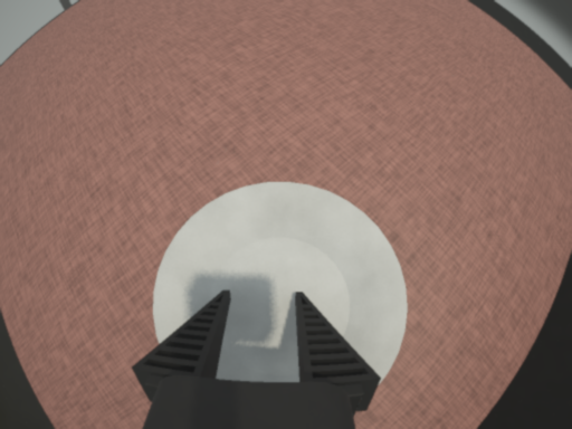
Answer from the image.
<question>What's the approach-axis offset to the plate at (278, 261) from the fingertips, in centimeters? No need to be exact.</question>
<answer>Something like 2 cm.</answer>
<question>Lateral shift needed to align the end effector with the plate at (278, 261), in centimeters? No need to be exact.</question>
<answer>That's 1 cm to the right.</answer>
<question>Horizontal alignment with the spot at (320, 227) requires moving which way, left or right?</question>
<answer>Looks like right.</answer>
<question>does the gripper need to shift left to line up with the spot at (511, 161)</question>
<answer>no</answer>
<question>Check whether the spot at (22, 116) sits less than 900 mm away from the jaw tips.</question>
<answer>yes</answer>
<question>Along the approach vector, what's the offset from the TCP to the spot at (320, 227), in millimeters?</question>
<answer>It's 29 mm.</answer>
